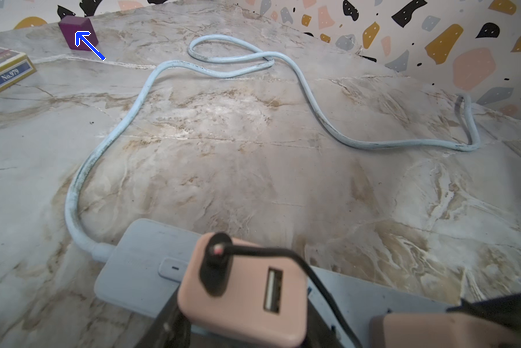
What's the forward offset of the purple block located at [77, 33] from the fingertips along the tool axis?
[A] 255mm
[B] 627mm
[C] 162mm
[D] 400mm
[A]
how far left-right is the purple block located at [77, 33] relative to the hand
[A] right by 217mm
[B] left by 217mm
[B]
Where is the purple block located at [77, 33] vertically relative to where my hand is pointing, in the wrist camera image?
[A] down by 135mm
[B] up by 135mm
[B]
